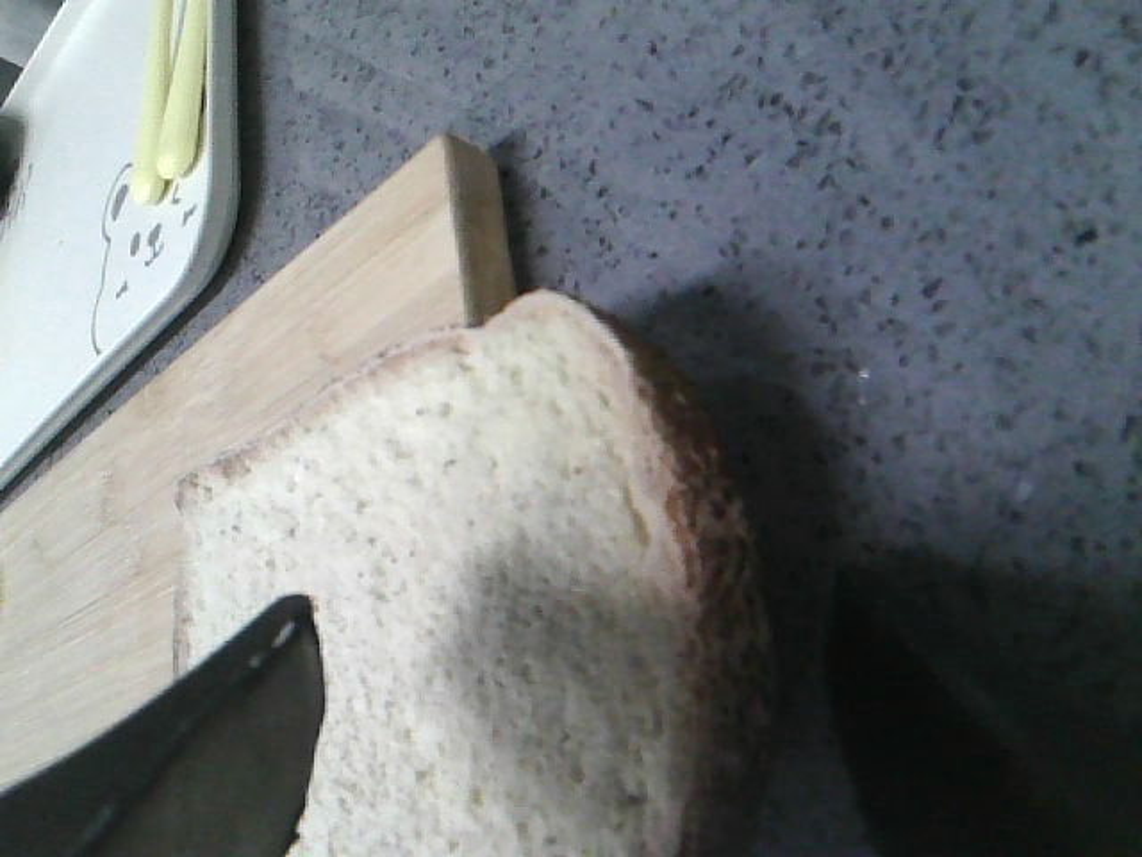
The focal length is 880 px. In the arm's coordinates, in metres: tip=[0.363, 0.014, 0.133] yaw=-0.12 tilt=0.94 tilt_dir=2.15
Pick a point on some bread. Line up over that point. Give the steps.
Bread: at (484, 591)
Going straight down, the gripper lands at: (598, 649)
Gap right in the image ≈ -0.022 m
Gap up in the image ≈ 0.009 m
Image right, in the arm's axes = (cos(yaw), sin(yaw)) = (cos(-0.12), sin(-0.12)) = (0.993, -0.120)
Image up, in the arm's axes = (-sin(yaw), cos(yaw)) = (0.120, 0.993)
Move = gap right * image right + gap up * image up = -0.022 * (0.993, -0.120) + 0.009 * (0.120, 0.993) = (-0.021, 0.012) m
Target = tip + move = (0.363, 0.014) + (-0.021, 0.012) = (0.342, 0.026) m
Length of the move = sqrt((-0.021)^2 + 0.012^2) = 0.024 m
Lined up to begin with (within 0.02 m)? 0.024 >= 0.02, so no
